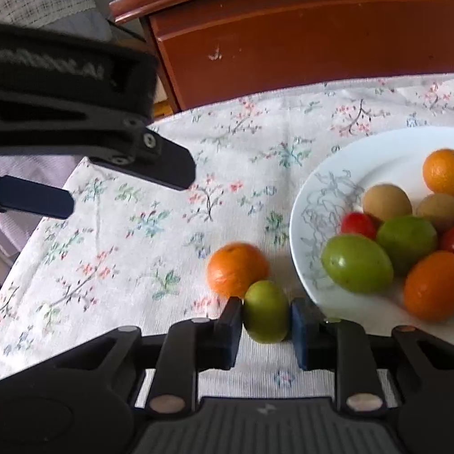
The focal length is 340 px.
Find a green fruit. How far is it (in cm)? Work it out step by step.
Pixel: (266, 311)
Edges: (266, 279), (266, 343)
Size in pixels = 343 - 279 = 64 px
Physical size ≈ 2.6 cm
Distance from the camera = focal length · physical size / size in pixels = 340 · 2.6 / 64 = 13.8 cm
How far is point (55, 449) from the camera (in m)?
0.038
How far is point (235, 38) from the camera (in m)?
0.307
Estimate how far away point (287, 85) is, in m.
0.345
